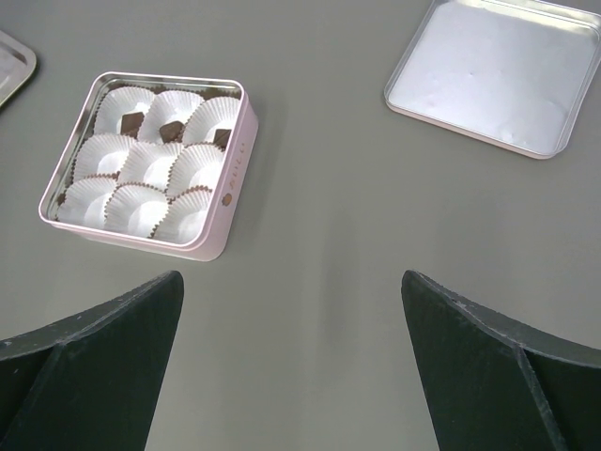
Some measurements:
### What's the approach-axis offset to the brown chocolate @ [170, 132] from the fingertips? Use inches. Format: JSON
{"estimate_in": 10.6}

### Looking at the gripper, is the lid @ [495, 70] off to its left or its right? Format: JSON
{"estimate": "right"}

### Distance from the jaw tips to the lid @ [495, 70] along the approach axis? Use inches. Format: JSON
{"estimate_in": 11.8}

